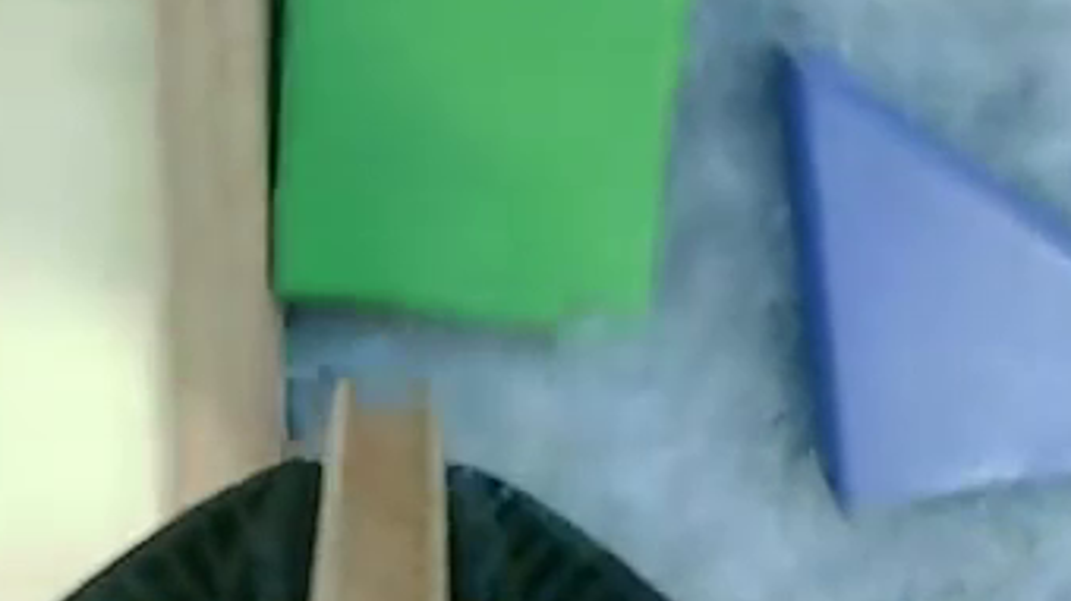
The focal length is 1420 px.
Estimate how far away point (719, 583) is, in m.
0.151
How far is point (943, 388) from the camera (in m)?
0.142
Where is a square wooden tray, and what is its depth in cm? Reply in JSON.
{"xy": [212, 111], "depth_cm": 12.9}
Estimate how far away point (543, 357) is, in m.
0.144
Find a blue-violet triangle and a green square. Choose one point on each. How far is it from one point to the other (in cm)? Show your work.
Blue-violet triangle: pixel (978, 309), depth ~ 13.9 cm
Green square: pixel (480, 124), depth ~ 12.9 cm
Difference across the image ~ 5.2 cm
Depth difference = 13.9 - 12.9 = 1.0 cm
Distance = sqrt(difference across the image**2 + depth difference**2) = sqrt(5.2**2 + 1.0**2) = 5.3 cm
